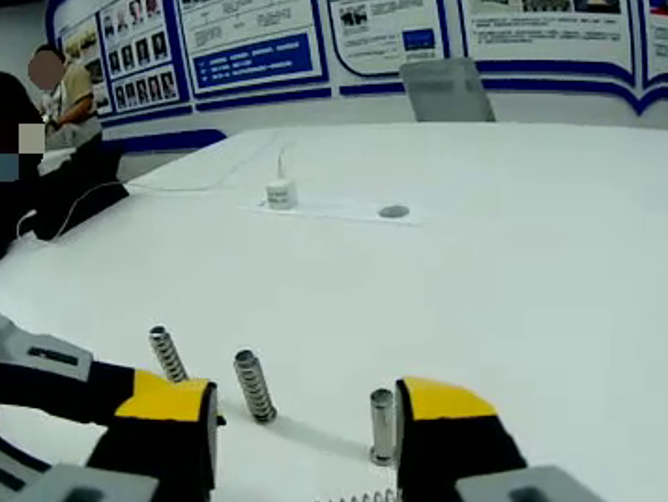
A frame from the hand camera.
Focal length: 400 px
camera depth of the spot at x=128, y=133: 3346 millimeters
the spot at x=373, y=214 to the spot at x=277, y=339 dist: 255 millimeters
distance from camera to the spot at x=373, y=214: 522 millimeters
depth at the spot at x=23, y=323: 355 millimeters
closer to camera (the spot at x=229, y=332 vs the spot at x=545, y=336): the spot at x=545, y=336
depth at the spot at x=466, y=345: 286 millimeters
